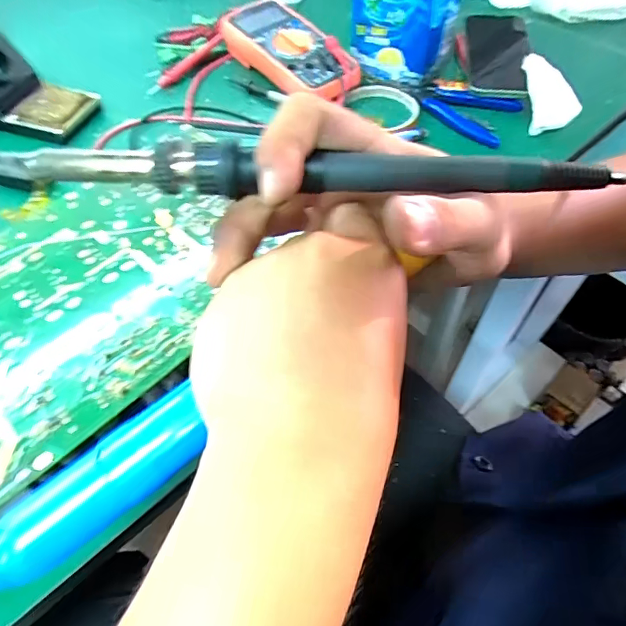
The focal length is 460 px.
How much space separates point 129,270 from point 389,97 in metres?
0.344

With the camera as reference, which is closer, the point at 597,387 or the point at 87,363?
the point at 87,363

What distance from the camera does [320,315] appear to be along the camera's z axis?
15.4cm

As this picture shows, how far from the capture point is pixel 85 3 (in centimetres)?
74.3

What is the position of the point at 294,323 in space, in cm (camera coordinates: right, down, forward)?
(-0.6, 0.3, 15.3)

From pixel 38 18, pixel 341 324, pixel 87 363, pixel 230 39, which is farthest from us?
pixel 38 18

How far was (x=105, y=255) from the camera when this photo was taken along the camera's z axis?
328mm

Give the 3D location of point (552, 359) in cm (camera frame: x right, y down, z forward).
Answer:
(51.0, 9.9, 96.6)

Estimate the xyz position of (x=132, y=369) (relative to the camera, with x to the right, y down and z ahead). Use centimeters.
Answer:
(-10.5, 3.3, 27.2)

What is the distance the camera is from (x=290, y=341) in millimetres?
151

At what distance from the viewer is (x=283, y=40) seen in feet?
1.648

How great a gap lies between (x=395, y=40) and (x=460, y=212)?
1.289 feet

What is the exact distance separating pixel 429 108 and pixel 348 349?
0.406 m

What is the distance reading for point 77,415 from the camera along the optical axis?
26.0 centimetres

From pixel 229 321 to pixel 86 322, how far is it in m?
0.175

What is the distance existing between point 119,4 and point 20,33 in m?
0.234

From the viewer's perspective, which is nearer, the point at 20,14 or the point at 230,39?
the point at 230,39

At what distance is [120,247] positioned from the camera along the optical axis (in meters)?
0.332

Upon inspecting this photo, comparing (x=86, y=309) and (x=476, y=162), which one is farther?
(x=86, y=309)

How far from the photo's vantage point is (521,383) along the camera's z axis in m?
0.935

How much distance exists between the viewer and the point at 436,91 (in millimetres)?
489

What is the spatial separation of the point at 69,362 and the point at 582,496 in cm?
28.6

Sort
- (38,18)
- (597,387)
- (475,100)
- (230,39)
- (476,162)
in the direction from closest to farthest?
1. (476,162)
2. (475,100)
3. (230,39)
4. (38,18)
5. (597,387)
